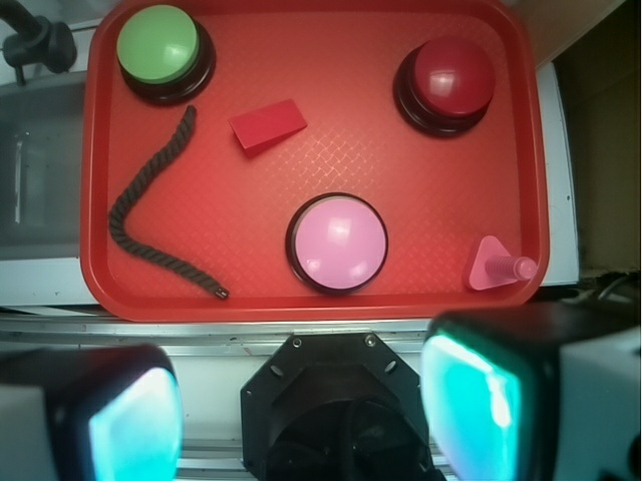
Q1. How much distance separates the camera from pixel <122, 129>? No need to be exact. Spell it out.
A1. Twenty-nine centimetres

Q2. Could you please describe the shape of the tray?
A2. Rectangular with rounded corners

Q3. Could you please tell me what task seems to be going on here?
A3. A robot gripper seems to be positioned over a tray to handle or press the objects on it.

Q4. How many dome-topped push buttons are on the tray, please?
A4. Three buttons

